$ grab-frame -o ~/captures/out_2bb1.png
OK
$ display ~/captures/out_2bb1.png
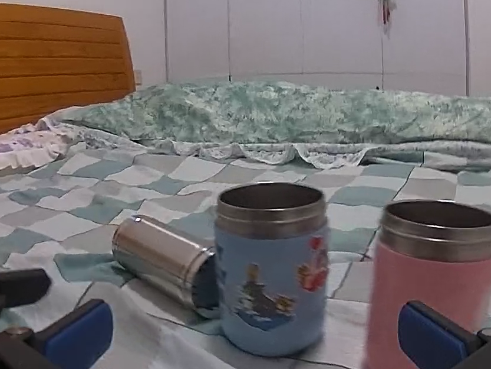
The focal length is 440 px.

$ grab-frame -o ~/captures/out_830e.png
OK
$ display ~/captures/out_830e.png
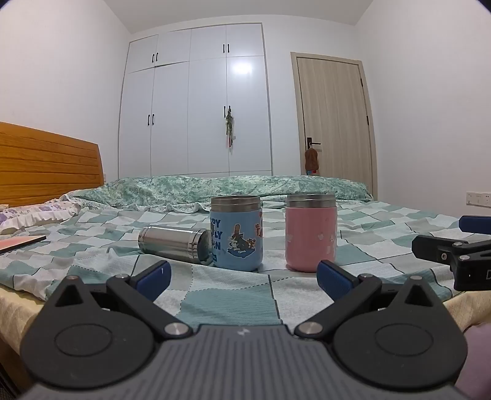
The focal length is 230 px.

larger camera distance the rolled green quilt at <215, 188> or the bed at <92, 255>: the rolled green quilt
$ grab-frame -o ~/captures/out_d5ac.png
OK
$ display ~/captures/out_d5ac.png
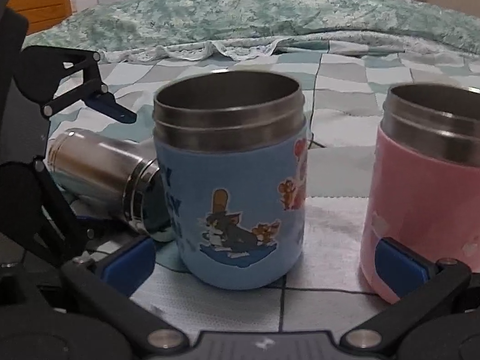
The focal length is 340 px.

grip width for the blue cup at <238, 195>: 0.075 m
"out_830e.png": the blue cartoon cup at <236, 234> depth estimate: 0.333 m
